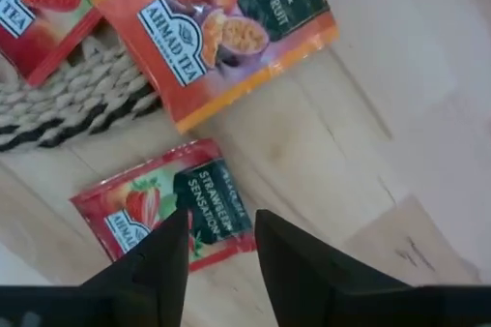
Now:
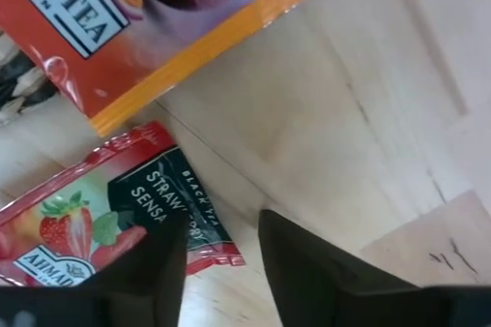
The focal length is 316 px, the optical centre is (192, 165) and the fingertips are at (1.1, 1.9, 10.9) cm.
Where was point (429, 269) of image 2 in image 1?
[399, 265]
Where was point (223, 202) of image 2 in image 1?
[249, 198]
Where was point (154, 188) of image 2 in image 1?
[203, 183]
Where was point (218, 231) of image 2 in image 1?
[244, 221]
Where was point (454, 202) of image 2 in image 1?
[402, 204]
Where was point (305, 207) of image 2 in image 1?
[301, 202]
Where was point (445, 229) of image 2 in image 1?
[401, 228]
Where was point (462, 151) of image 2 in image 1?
[397, 164]
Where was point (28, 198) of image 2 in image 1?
[125, 175]
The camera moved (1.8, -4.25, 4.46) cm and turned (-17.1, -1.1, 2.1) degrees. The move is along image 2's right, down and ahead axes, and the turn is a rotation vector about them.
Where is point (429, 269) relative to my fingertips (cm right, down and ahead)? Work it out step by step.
In image 1: (399, 265)
Lens distortion: small
Corrected for the turn = (399, 265) rotated by (17.1, 1.1, -2.1) degrees = (400, 161)
Parallax in y = 161 - 269 = -108 px
Pixels from centre = 161 - 165 = -4 px
Depth = (focal length * move down - pixels from centre * move ahead) / parallax = (316 * (-4.25) - (-4) * 4.46) / (-108) = (-1343 - (-17.84)) / (-108) = -1325.16 / (-108) = 12.3 cm
Right of the camera: about 9.4 cm
Down from the camera: about 4.1 cm
Offset = (right, down, depth) - fingertips = (9.4, 4.1, 12.3) - (1.1, 1.9, 10.9) = (8.3, 2.2, 1.4) cm
Between the fingers? no
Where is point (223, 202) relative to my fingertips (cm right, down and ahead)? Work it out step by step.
In image 1: (249, 198)
Lens distortion: small
Corrected for the turn = (249, 198) rotated by (17.1, 1.1, -2.1) degrees = (256, 100)
Parallax in y = 100 - 202 = -102 px
Pixels from centre = 100 - 165 = -65 px
Depth = (focal length * move down - pixels from centre * move ahead) / parallax = (316 * (-4.25) - (-65) * 4.46) / (-102) = (-1343 - (-289.9)) / (-102) = -1053.1 / (-102) = 10.3 cm
Right of the camera = (x - centre x) * depth / focal length = (223 - 192) * 10.3 / 316 = 1.0 cm
Down from the camera = (y - centre y) * depth / focal length = (202 - 165) * 10.3 / 316 = 1.2 cm
Offset = (right, down, depth) - fingertips = (1.0, 1.2, 10.3) - (1.1, 1.9, 10.9) = (-0.1, -0.7, -0.6) cm
Between the fingers? yes
